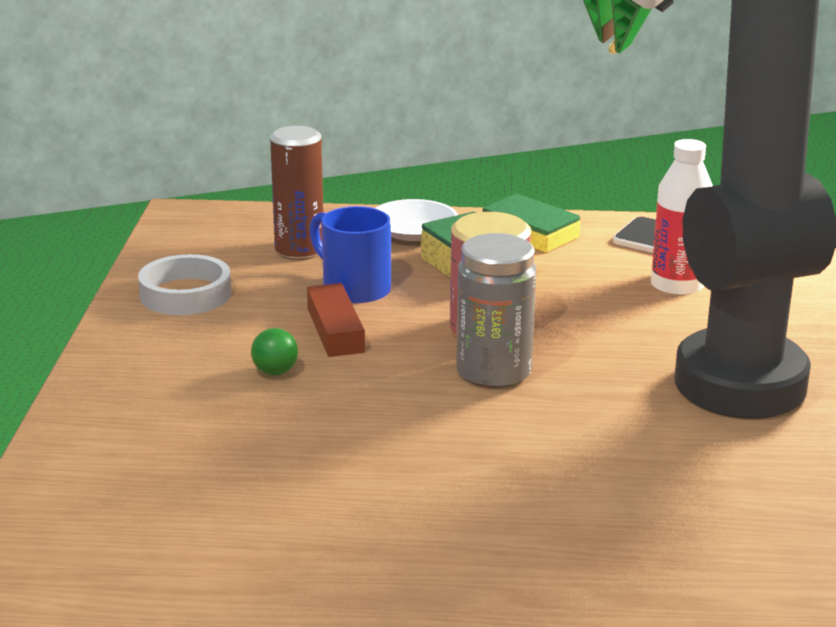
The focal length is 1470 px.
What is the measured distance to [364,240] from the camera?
1443mm

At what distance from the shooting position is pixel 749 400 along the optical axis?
1263 mm

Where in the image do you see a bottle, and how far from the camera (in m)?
(670, 219), 1.464 m

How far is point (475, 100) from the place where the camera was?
4189 mm

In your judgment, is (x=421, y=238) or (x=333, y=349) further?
(x=421, y=238)

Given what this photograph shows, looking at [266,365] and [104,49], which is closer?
[266,365]

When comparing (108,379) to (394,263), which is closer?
(108,379)

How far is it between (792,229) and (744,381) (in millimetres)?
139

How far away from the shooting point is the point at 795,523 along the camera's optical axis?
1.135m

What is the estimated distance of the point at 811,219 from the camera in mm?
1221

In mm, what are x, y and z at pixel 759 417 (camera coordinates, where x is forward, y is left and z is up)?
(1272, -295, -90)

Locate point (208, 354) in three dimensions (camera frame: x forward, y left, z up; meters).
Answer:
(1.374, 0.195, -0.039)

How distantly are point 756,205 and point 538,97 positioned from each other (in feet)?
10.144

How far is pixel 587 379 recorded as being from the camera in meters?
1.337

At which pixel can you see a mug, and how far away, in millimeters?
[355,251], 1447 millimeters

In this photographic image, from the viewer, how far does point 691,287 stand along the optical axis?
4.901 ft

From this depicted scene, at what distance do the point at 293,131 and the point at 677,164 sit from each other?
0.394 metres

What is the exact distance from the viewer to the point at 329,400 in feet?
4.267

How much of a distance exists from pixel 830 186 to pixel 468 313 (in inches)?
118.85
